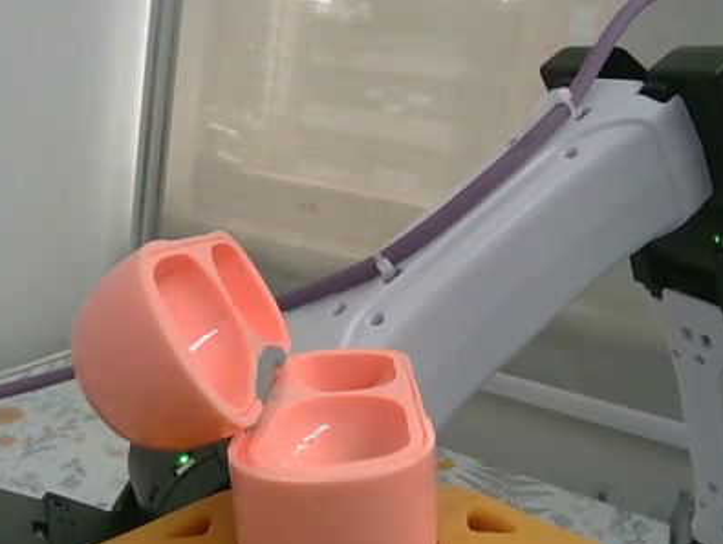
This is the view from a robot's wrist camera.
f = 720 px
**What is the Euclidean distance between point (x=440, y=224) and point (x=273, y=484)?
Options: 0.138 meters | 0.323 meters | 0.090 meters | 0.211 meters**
0.211 meters

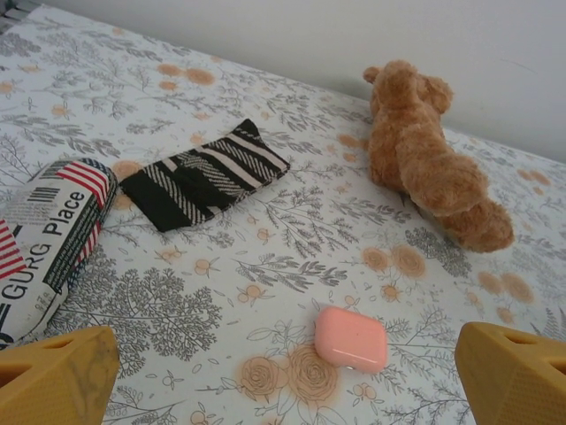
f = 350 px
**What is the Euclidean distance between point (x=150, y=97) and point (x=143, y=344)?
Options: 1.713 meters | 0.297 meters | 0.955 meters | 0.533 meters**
0.297 meters

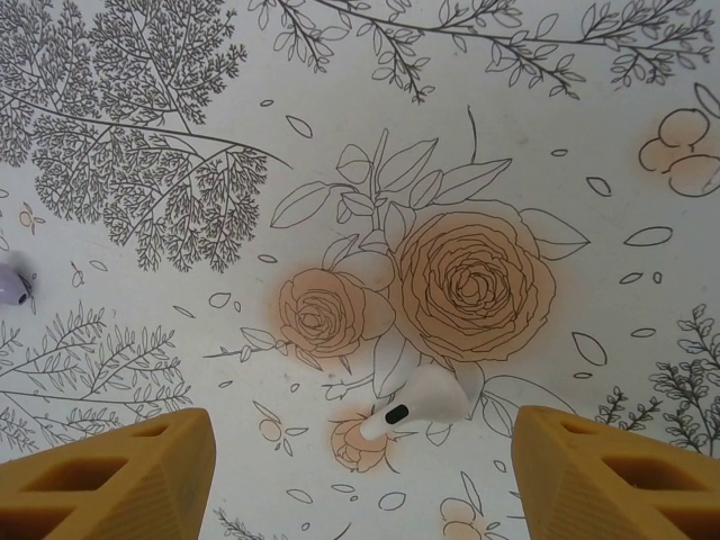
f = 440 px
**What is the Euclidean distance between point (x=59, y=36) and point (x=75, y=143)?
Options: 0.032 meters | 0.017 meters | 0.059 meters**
0.032 meters

